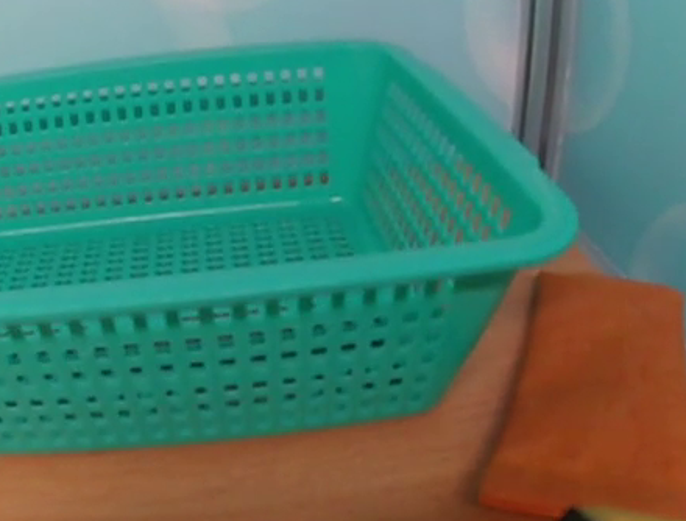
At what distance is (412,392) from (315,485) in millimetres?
53

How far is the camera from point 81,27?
41.4 centimetres

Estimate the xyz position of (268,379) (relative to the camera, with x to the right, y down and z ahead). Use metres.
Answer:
(-0.026, 0.042, 0.230)

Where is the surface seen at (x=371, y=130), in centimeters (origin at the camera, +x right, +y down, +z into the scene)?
(1.9, -8.1, 40.6)

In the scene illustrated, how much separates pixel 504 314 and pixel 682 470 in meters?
0.146

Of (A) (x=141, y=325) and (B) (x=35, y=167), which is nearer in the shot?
(A) (x=141, y=325)

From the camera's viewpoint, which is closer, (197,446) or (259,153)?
(197,446)

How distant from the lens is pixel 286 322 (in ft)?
0.676

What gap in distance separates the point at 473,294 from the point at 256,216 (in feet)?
0.745

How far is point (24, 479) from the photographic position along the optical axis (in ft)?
0.787

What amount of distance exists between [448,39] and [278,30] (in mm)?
134

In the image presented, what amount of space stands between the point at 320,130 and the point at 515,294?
0.532ft

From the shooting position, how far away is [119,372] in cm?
21.0

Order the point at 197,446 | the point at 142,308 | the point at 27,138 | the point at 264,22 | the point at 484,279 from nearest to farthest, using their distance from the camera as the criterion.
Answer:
the point at 142,308, the point at 484,279, the point at 197,446, the point at 27,138, the point at 264,22

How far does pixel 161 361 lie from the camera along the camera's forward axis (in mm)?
210

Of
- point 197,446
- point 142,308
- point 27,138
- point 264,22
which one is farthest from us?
point 264,22

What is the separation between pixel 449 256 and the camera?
0.643 ft

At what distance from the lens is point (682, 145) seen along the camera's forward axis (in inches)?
14.95

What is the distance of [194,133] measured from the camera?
0.402 m

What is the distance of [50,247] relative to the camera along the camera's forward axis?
388mm

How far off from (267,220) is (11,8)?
0.237 m

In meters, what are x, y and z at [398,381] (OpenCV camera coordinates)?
(0.022, 0.046, 0.251)

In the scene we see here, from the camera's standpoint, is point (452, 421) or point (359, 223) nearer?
point (452, 421)
